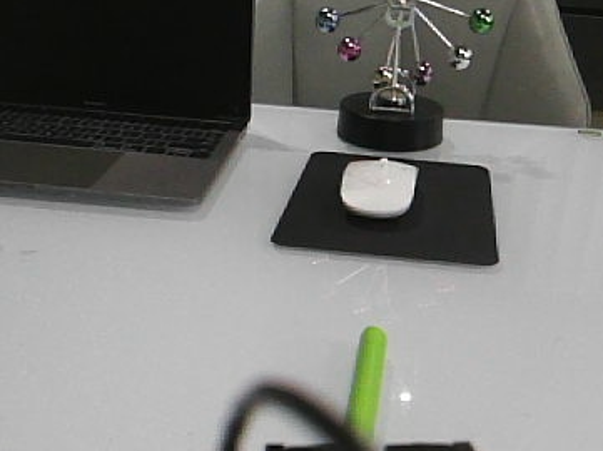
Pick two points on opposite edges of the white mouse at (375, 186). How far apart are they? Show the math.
Actual span ≈ 5.8 cm
Edges: (341, 182), (414, 192)
Span in pixels = √((414 − 341)² + (192 − 182)²) = 74 px
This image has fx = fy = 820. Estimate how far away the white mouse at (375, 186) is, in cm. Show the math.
Depth = focal length × actual span ÷ span in pixels = 820 × 5.8 ÷ 74 = 64.3 cm
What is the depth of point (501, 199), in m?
0.688
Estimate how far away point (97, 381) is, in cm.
42.7
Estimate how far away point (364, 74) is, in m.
1.035
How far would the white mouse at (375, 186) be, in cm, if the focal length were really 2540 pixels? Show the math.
Depth = focal length × actual span ÷ span in pixels = 2540 × 5.8 ÷ 74 = 199.1 cm
